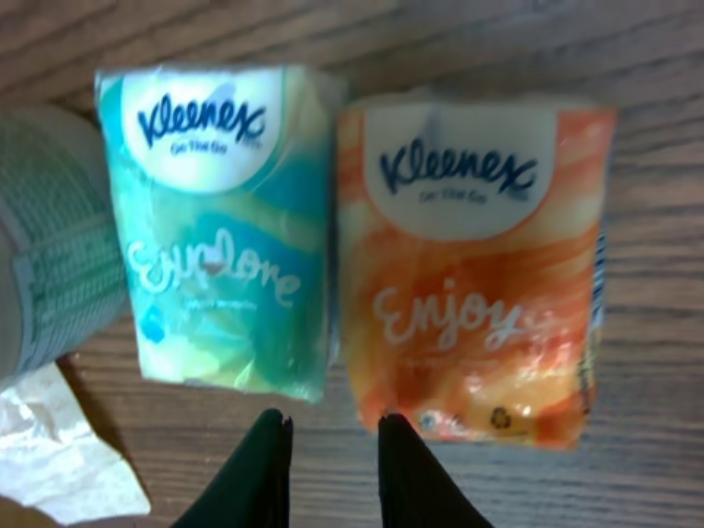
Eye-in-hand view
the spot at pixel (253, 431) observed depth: 3.2 in
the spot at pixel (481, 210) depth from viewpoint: 3.6 in
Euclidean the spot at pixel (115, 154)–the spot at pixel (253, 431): 2.6 in
